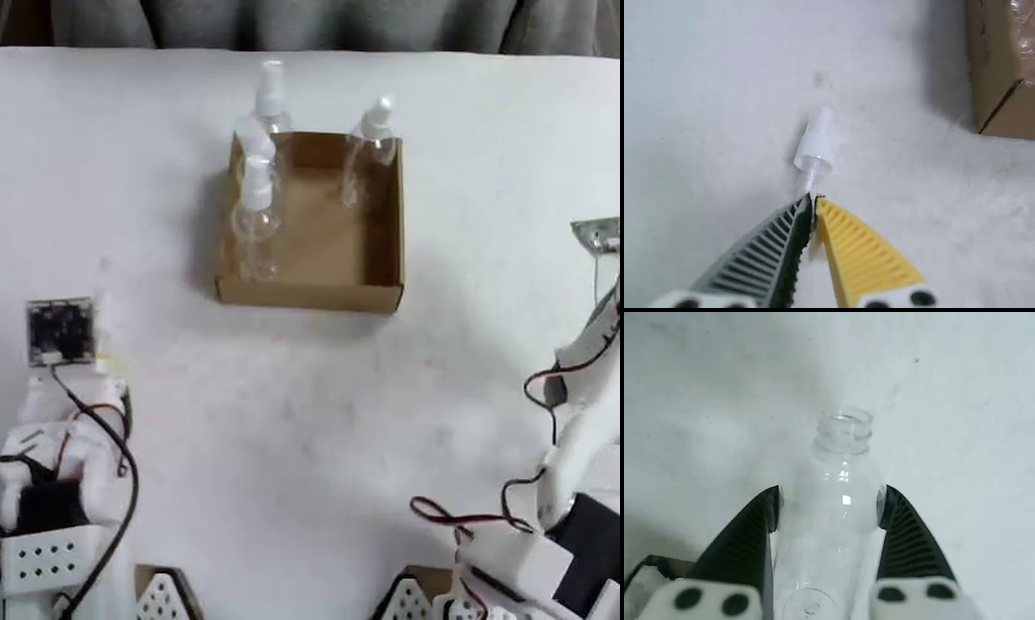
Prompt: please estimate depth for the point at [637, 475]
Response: around 7.4 inches

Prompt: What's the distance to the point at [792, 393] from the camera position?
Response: around 6.5 inches

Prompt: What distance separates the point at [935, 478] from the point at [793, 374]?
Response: around 4.3 inches

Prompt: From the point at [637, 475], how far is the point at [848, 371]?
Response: around 5.9 inches

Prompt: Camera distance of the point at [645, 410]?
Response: around 6.7 inches

